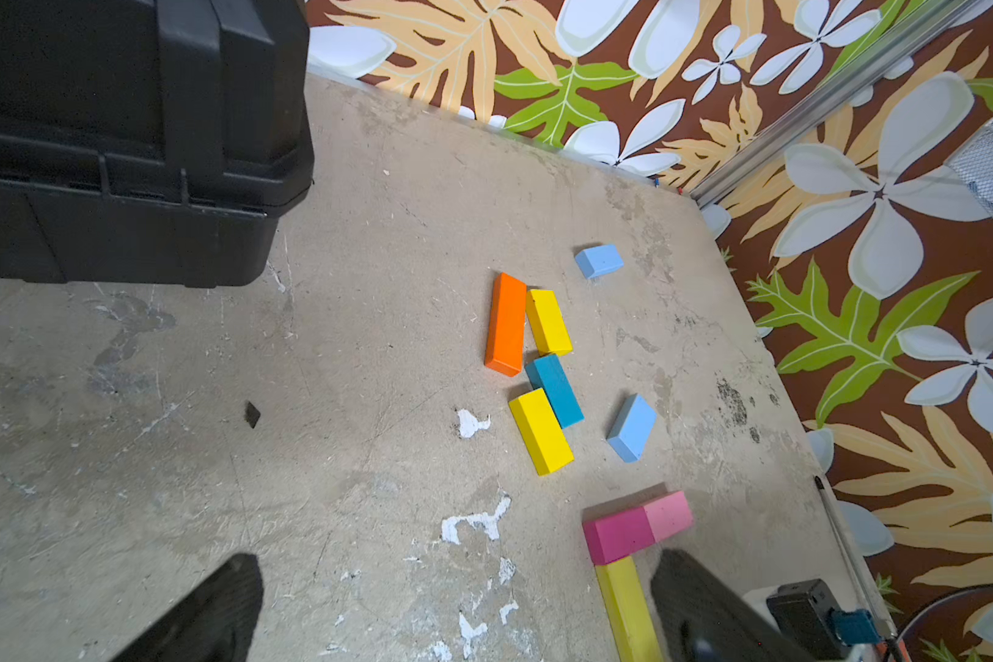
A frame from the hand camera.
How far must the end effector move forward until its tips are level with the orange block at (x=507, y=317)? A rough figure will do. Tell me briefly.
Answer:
Close to 270 mm.
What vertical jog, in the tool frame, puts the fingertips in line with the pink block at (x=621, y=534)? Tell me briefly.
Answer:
Move the gripper 186 mm down.
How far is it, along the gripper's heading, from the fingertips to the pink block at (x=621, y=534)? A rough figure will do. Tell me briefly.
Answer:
Around 165 mm to go.
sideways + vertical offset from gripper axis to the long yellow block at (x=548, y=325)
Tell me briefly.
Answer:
Move the gripper 77 mm right and 70 mm down.
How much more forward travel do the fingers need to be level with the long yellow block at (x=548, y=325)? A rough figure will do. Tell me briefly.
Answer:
About 285 mm, forward only.
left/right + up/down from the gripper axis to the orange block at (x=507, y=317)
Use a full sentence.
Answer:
It's 37 mm right and 56 mm down in the gripper's frame.
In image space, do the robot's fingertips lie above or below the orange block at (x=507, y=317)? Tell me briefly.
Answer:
In the frame, the robot's fingertips are below the orange block at (x=507, y=317).
